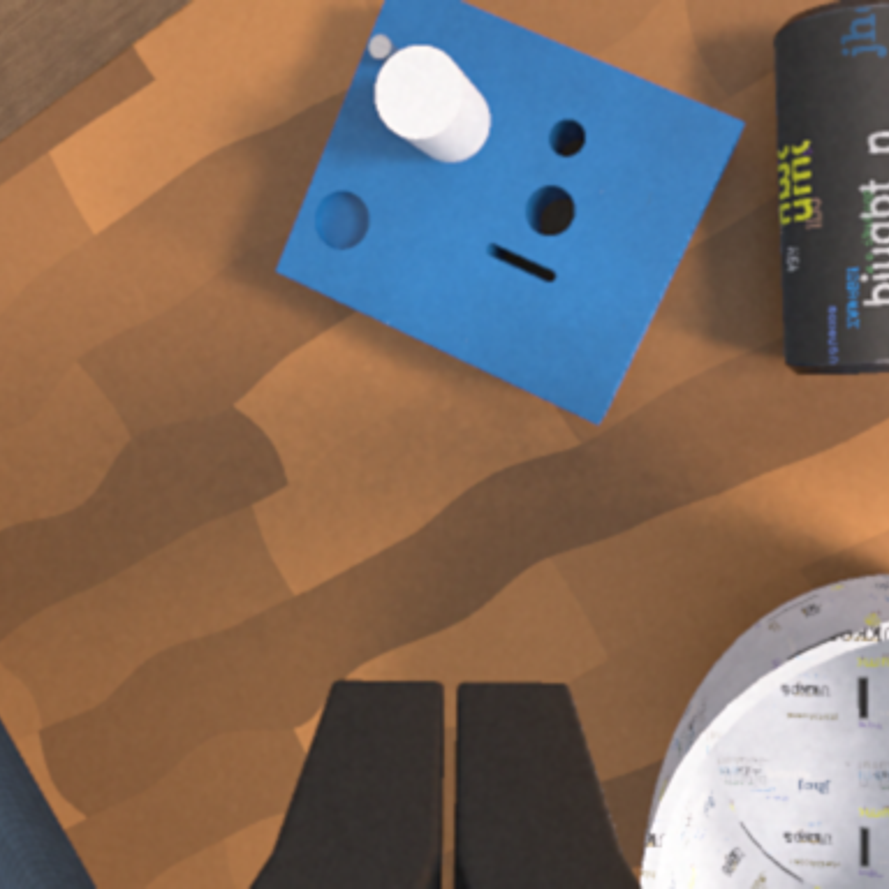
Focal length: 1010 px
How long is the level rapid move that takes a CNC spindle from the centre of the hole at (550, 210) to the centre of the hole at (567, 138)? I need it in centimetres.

about 2.8 cm

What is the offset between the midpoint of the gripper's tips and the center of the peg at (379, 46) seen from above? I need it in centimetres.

about 17.1 cm

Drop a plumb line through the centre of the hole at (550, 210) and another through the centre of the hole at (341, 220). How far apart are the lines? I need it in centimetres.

about 8.4 cm

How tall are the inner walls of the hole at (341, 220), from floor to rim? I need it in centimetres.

about 0.9 cm

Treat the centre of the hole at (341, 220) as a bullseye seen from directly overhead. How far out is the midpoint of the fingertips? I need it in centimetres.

about 13.9 cm

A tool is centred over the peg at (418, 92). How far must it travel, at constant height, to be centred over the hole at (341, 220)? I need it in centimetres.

about 5.8 cm

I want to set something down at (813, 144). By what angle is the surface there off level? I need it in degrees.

about 38 degrees

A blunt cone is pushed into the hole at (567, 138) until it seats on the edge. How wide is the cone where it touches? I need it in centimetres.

about 1.4 cm

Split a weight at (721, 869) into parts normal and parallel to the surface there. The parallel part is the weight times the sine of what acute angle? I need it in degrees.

about 74 degrees

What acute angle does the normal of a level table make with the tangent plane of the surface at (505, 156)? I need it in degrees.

about 90 degrees

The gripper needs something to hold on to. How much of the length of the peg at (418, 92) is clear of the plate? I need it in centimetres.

about 5.3 cm

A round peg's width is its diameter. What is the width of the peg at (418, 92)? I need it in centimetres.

about 3.0 cm

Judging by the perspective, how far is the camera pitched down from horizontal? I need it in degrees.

about 76 degrees

